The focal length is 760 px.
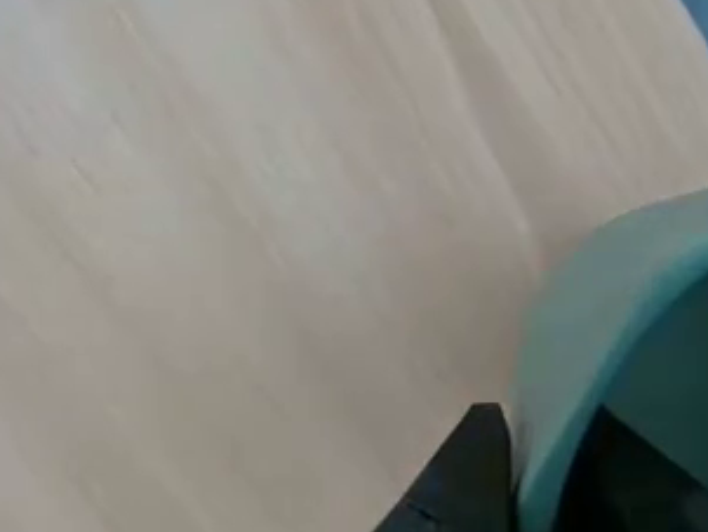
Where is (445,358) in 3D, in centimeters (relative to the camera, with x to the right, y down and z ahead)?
(2.2, 2.2, 18.3)

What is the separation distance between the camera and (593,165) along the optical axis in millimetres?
181

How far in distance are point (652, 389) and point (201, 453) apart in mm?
106

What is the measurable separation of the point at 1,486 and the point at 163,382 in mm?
49

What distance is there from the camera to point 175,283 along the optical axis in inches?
7.42

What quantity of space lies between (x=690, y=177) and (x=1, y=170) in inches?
6.44

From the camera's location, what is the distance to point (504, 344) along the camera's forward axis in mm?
181

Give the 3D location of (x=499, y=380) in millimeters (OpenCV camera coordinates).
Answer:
(35, 27, 181)

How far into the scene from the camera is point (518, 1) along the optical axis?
18.3cm

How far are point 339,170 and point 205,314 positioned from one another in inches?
1.84

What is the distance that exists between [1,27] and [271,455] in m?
0.119

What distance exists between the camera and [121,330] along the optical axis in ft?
0.622

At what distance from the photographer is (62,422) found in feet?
0.629

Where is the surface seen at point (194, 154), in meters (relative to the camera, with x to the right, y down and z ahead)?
(-0.037, -0.026, 0.189)

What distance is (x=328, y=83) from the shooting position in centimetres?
18.6

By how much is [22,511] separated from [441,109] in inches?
5.55

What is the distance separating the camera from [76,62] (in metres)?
0.191

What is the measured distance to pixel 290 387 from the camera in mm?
186
